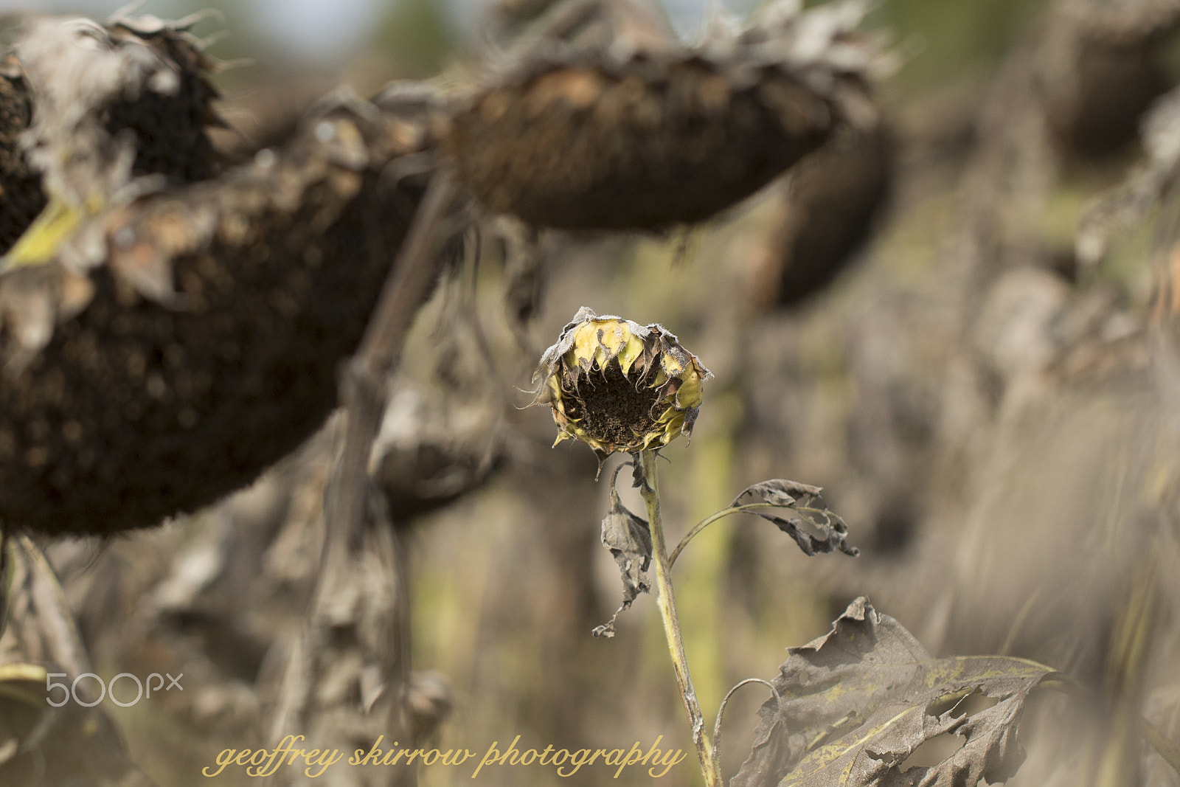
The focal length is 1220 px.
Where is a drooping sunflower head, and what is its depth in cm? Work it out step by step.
Location: (619, 385)
Edges: (538, 368), (699, 401)
Size in pixels = √((699 − 538)² + (401 − 368)²) = 164 px
Real size ≈ 6.5 cm
Distance from the camera = focal length × real size ÷ size in pixels = 1220 × 6.5 ÷ 164 = 48.4 cm
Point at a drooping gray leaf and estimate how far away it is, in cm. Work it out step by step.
Location: (625, 551)
Edges: (613, 635), (625, 462)
Size in pixels = √((625 − 613)² + (635 − 462)²) = 173 px
Real size ≈ 7.1 cm
Distance from the camera = focal length × real size ÷ size in pixels = 1220 × 7.1 ÷ 173 = 50.1 cm
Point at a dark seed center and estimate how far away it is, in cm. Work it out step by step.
Location: (613, 403)
Edges: (562, 389), (658, 418)
Size in pixels = √((658 − 562)² + (418 − 389)²) = 100 px
Real size ≈ 4.0 cm
Distance from the camera = focal length × real size ÷ size in pixels = 1220 × 4.0 ÷ 100 = 48.8 cm
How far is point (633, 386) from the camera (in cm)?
48.6
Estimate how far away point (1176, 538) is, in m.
0.507
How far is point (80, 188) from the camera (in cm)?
73.1
